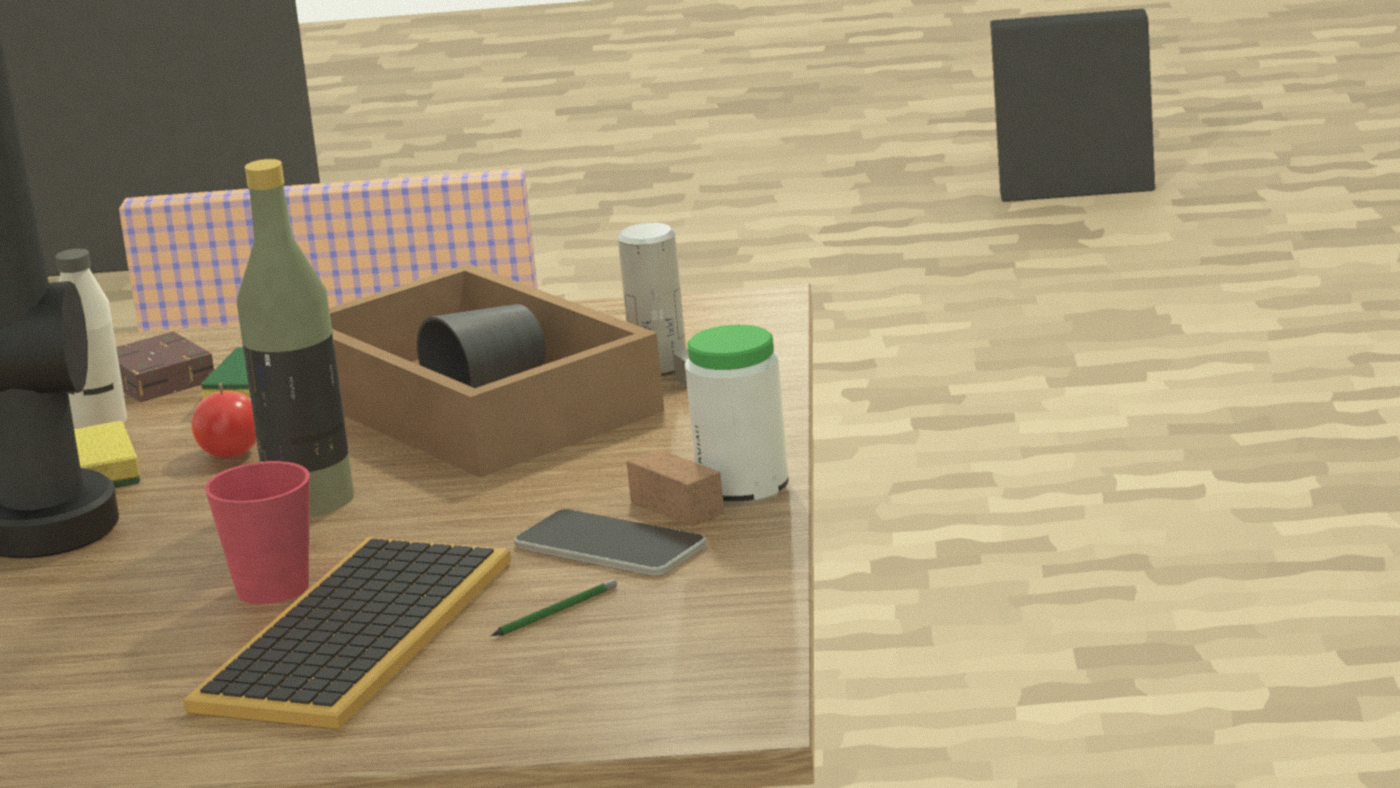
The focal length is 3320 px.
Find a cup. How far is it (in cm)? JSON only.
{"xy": [263, 528], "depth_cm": 262.3}
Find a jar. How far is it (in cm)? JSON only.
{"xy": [738, 411], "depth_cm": 272.2}
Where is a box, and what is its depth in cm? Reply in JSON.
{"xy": [162, 366], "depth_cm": 311.8}
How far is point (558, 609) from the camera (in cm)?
258.8
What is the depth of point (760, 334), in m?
2.74
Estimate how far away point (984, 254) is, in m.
5.59
